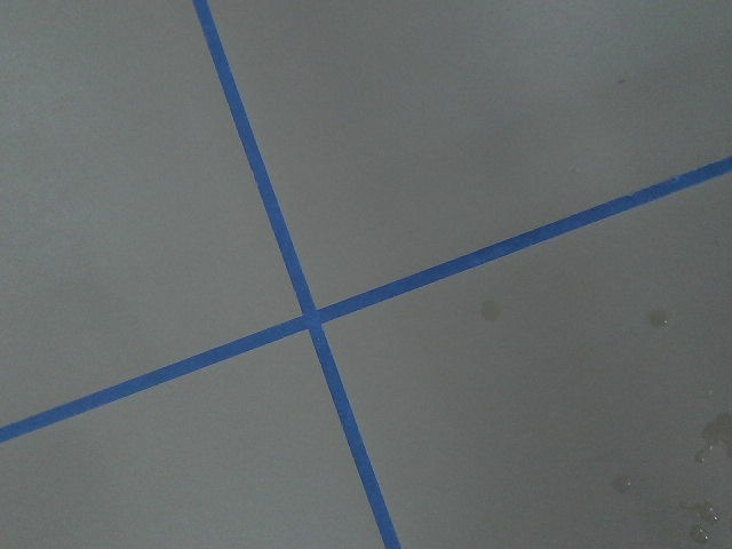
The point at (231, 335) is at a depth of 37.6 cm.
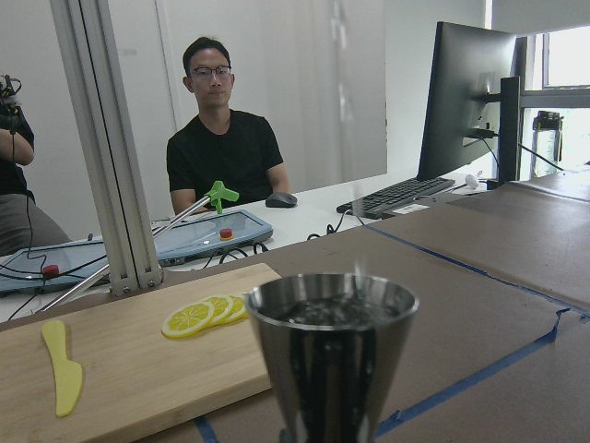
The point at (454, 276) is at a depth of 56.5 cm.
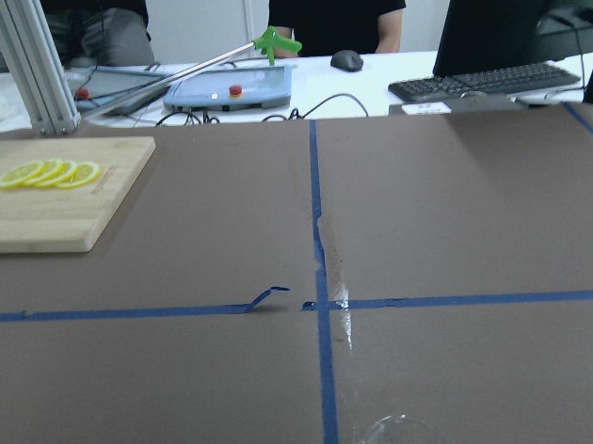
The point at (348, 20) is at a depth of 154.3 cm.
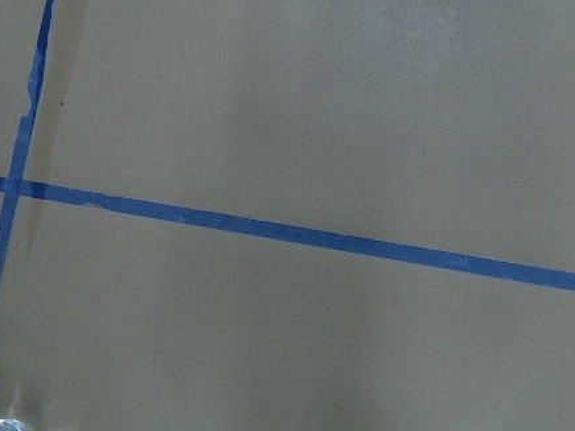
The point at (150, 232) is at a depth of 38.1 cm.
